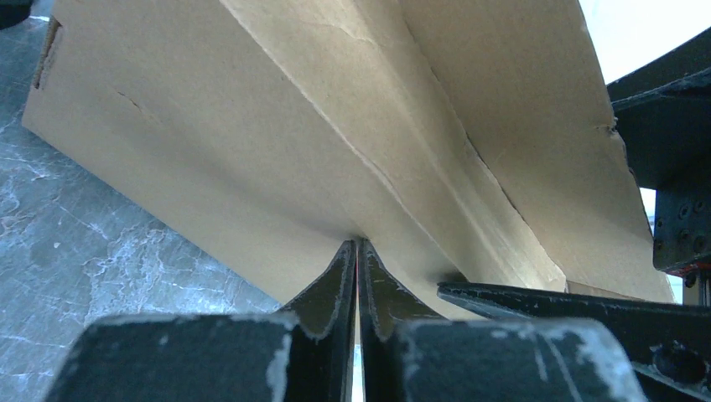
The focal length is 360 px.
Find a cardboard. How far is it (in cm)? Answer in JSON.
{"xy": [262, 115], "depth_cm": 10.6}
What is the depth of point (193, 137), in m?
0.13
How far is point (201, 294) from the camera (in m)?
0.25
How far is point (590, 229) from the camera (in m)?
0.18
